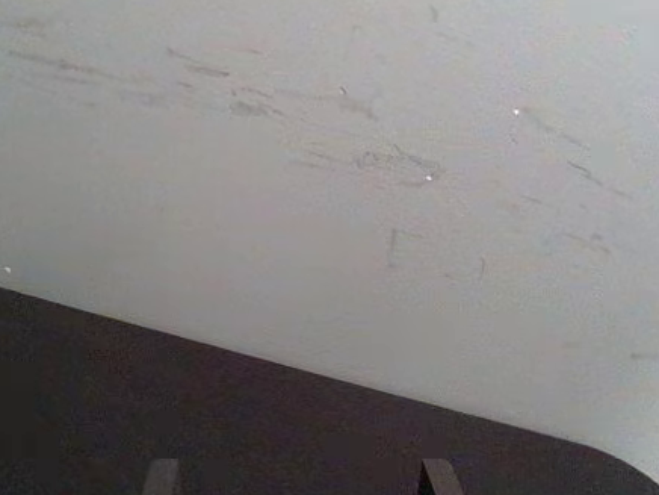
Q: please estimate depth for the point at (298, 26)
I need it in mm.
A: roughly 353 mm
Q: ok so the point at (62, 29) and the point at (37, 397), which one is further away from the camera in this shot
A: the point at (62, 29)
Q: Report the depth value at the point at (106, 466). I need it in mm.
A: roughly 278 mm
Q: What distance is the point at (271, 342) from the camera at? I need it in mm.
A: roughly 418 mm
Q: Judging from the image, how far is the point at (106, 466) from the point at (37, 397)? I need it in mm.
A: roughly 62 mm
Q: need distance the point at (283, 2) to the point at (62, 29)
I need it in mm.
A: roughly 133 mm
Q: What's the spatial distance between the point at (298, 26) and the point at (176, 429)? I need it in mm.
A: roughly 240 mm
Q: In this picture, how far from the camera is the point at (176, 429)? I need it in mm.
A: roughly 318 mm
